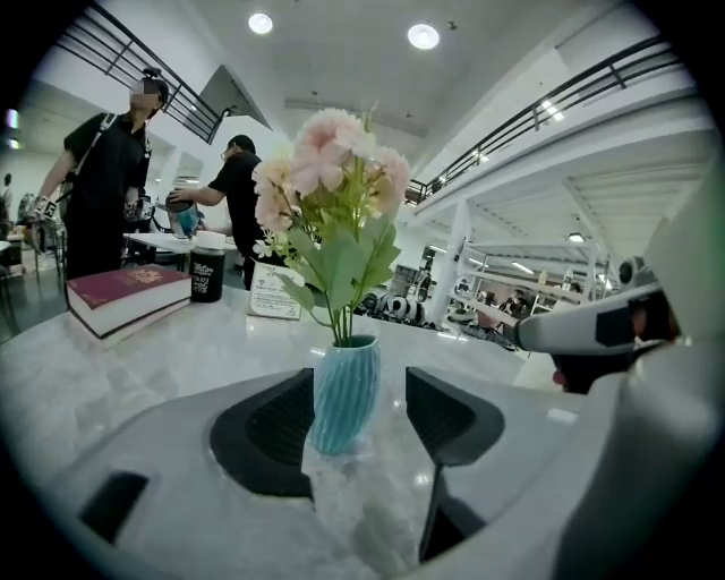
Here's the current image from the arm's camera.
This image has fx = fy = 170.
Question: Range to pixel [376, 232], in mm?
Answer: About 113 millimeters.

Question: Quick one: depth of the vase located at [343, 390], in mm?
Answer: About 107 millimeters.

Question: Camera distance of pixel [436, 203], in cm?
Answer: About 355.0 centimeters.

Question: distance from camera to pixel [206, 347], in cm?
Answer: About 19.7 centimeters.

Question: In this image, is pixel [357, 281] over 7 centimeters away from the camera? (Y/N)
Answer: Y.

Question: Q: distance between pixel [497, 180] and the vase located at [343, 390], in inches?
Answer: About 112.8 inches.

